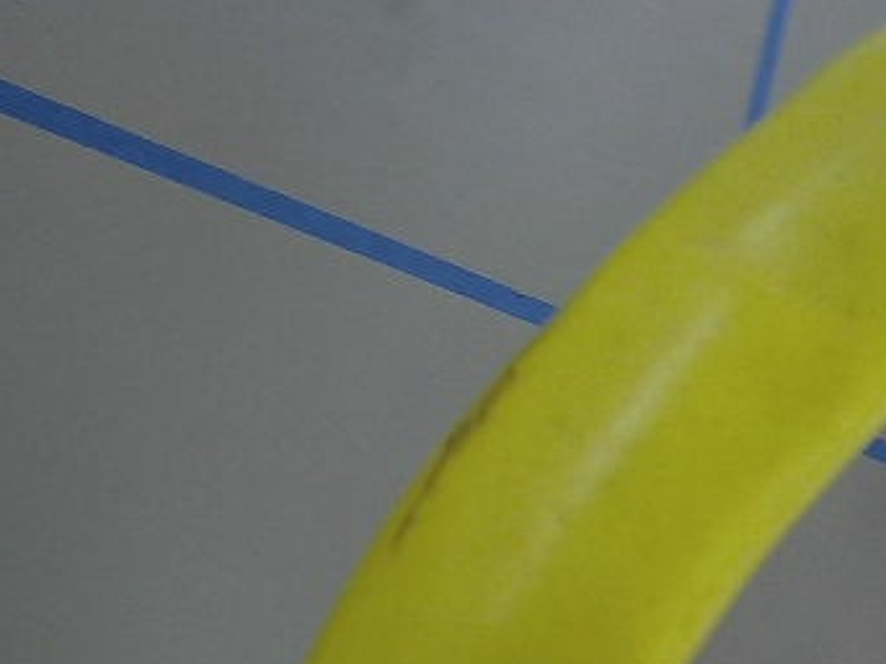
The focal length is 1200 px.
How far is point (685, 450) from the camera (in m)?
0.127
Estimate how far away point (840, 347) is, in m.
0.126
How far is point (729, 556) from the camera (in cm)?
12.9
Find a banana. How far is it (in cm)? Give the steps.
Pixel: (502, 652)
Opposite edges: (518, 357), (779, 533)
Size in pixels = √((779 − 518)² + (533 − 357)²) = 315 px
Physical size ≈ 3.5 cm
Depth = focal length × physical size ÷ size in pixels = 1200 × 3.5 ÷ 315 = 13.3 cm
